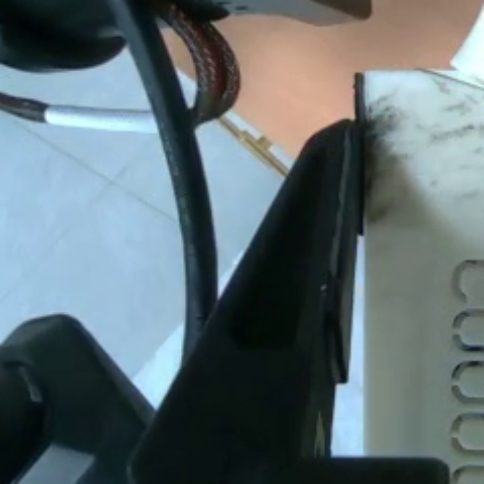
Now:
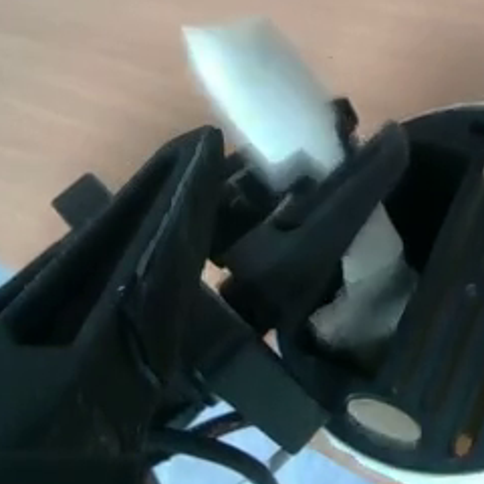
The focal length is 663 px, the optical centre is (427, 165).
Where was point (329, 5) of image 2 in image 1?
out of view
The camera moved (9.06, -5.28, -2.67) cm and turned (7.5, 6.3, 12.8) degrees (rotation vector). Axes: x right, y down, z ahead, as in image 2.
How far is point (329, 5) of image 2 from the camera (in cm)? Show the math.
Same point in image 1: out of view, so can't triangulate
Depth by eye ~ 68.8 cm
